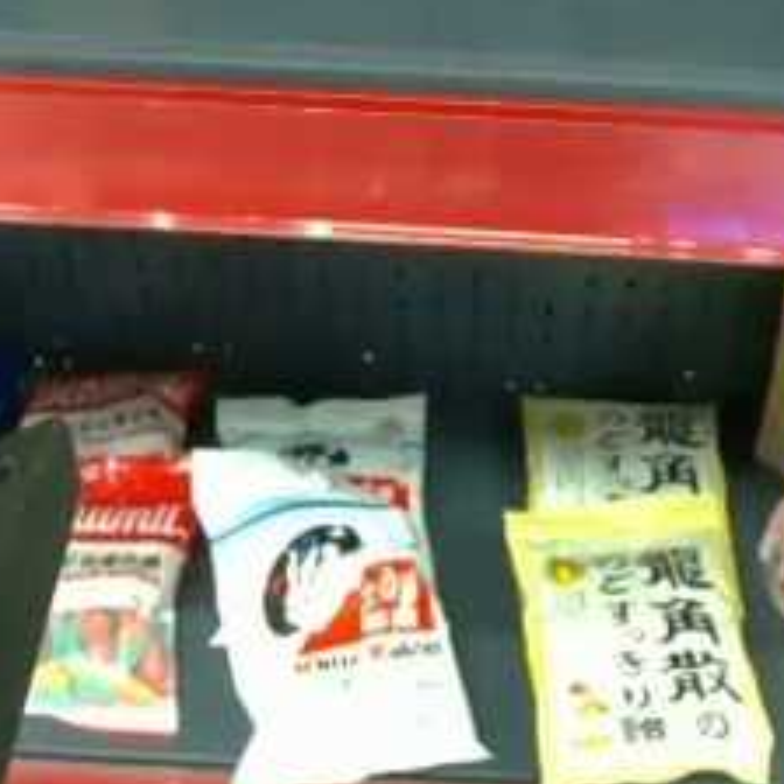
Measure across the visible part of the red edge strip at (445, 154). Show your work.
Actual span ≈ 3.6 cm
Edges: (440, 243), (448, 104)
Apparent span = √((448 − 440)² + (243 − 104)²) = 139 px
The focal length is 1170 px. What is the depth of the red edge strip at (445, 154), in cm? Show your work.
Depth = focal length × actual span / apparent span = 1170 × 3.6 / 139 = 30.3 cm
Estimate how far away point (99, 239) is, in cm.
69.3
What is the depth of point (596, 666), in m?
0.62
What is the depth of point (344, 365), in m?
0.75
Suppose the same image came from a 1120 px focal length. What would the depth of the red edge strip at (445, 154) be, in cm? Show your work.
Depth = focal length × actual span / apparent span = 1120 × 3.6 / 139 = 29.0 cm
